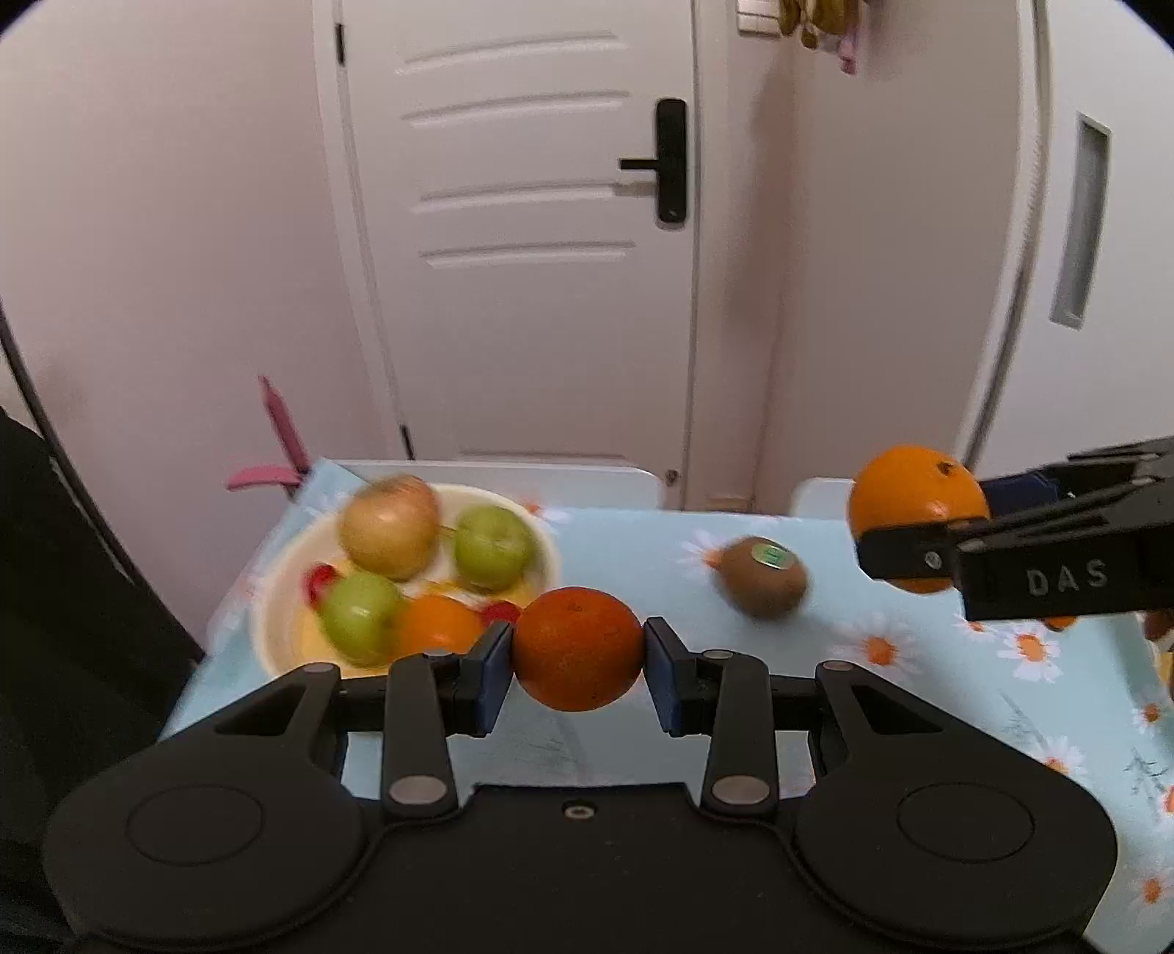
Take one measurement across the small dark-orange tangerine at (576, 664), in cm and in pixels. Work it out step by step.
Real span ≈ 3.3 cm
Edge pixels: (573, 712), (583, 587)
Span in the image = √((583 − 573)² + (712 − 587)²) = 125 px
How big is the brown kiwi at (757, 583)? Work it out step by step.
Real span ≈ 4.8 cm
Edge pixels: (743, 612), (777, 544)
Span in the image = √((777 − 743)² + (612 − 544)²) = 76 px
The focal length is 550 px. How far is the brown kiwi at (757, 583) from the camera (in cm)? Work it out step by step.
Depth = focal length × real span ÷ span in the image = 550 × 4.8 ÷ 76 = 34.7 cm
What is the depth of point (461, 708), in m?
0.103
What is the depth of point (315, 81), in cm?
84.2
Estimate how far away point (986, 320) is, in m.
0.352
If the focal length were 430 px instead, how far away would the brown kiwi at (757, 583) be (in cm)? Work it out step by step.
Depth = focal length × real span ÷ span in the image = 430 × 4.8 ÷ 76 = 27.2 cm
